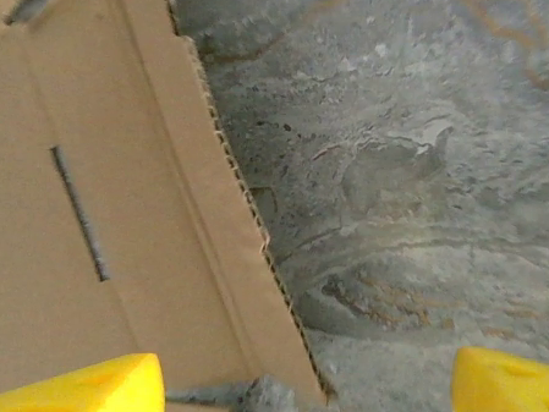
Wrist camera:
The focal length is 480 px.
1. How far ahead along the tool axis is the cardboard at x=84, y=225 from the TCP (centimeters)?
About 10.2 centimeters
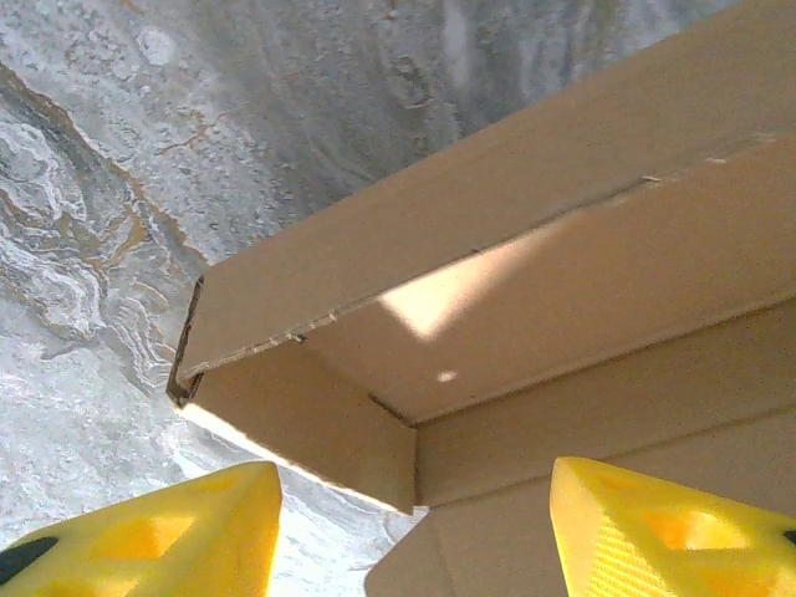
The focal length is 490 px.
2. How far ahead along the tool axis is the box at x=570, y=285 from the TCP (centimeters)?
About 11.8 centimeters
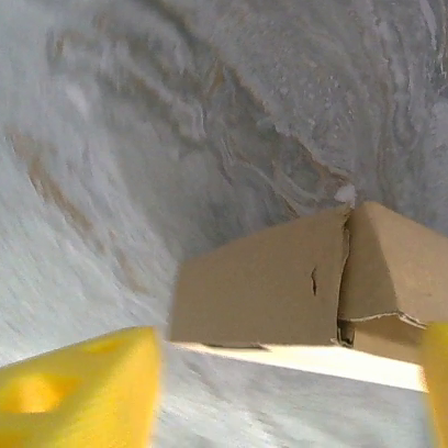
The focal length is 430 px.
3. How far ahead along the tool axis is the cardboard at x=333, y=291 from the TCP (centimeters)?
About 5.4 centimeters
